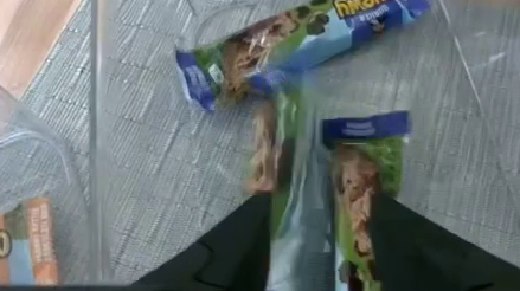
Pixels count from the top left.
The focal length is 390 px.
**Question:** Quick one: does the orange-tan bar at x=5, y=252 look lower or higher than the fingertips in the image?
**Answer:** The orange-tan bar at x=5, y=252 is lower in the image.

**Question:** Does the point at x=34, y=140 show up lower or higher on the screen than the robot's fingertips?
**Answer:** The point at x=34, y=140 is higher in the photo.

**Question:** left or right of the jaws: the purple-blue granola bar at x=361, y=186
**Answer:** For the purple-blue granola bar at x=361, y=186, it's right.

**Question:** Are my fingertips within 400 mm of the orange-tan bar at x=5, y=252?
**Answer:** Yes.

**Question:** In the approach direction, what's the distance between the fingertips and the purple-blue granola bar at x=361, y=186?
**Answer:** I'd say 4.9 cm.

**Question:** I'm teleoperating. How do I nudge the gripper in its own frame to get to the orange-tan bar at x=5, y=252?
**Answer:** You'd move 13.4 cm left, 4.4 cm down and 4.1 cm forward.

